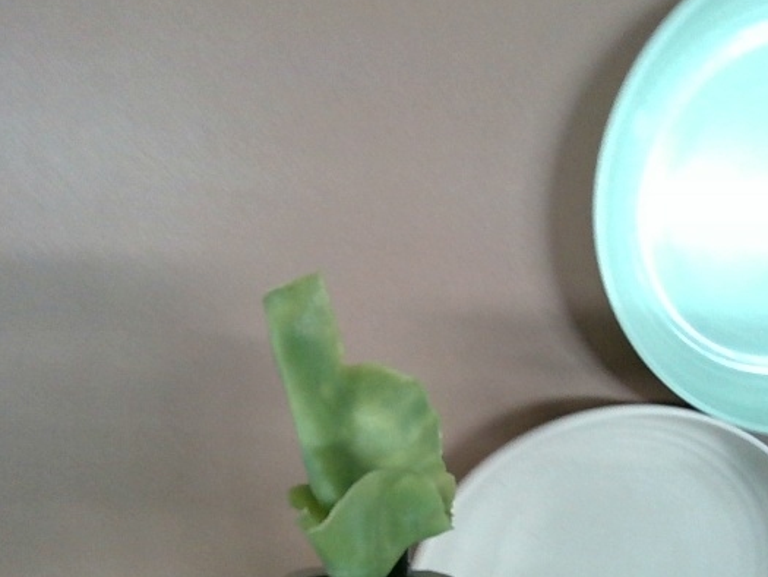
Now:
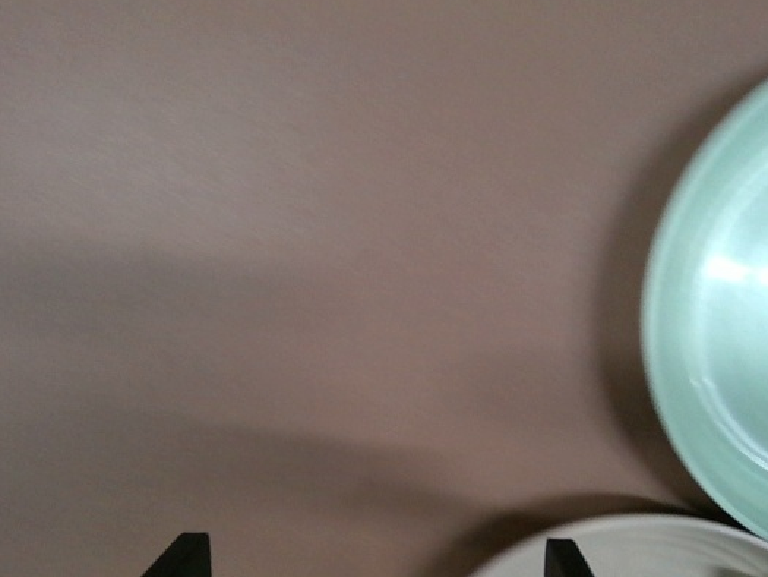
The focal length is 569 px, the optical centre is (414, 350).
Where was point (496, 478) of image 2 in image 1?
[476, 393]
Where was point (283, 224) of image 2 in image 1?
[248, 172]
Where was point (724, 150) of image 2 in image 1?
[655, 65]
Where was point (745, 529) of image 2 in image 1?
[697, 410]
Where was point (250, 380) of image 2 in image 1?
[233, 327]
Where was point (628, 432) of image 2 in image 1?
[590, 337]
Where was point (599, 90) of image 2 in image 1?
[536, 17]
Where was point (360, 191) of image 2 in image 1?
[321, 132]
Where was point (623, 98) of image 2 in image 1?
[560, 24]
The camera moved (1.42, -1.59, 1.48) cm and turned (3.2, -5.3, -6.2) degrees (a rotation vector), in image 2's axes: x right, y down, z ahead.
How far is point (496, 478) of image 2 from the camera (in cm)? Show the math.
Same point in image 1: (476, 393)
Lens distortion: small
Without the rotation = (476, 393) rotated by (-3.2, 5.3, 6.2) degrees = (524, 435)
Parallax in y = 435 - 478 = -43 px
Pixels from centre = 435 - 350 = 85 px
Depth = (focal length * move down - pixels from centre * move ahead) / parallax = (569 * (-1.59) - 85 * 1.48) / (-43) = (-904.71 - 125.8) / (-43) = -1030.51 / (-43) = 24.0 cm
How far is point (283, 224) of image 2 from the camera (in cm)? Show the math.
Same point in image 1: (248, 172)
Lens distortion: small
Without the rotation = (248, 172) rotated by (-3.2, 5.3, 6.2) degrees = (323, 196)
Parallax in x = 323 - 283 = 40 px
Pixels from centre = 323 - 414 = -91 px
Depth = (focal length * move right - pixels from centre * move ahead) / parallax = (569 * 1.42 - (-91) * 1.48) / 40 = (807.98 - (-134.68)) / 40 = 942.66 / 40 = 23.6 cm
